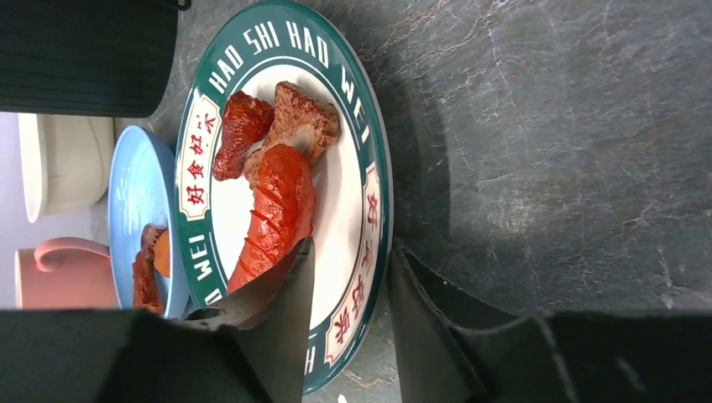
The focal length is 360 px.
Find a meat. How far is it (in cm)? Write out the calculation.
Location: (285, 199)
Edges: (251, 216), (311, 232)
Size in pixels = √((311 - 251)² + (232 - 216)²) = 62 px
Physical size ≈ 2.8 cm
Depth = focal length × physical size / size in pixels = 360 × 2.8 / 62 = 16.3 cm
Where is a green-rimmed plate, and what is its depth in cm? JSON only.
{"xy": [278, 44], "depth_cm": 18.1}
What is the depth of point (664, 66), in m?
0.091
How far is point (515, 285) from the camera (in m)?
0.119
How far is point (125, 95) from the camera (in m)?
0.328
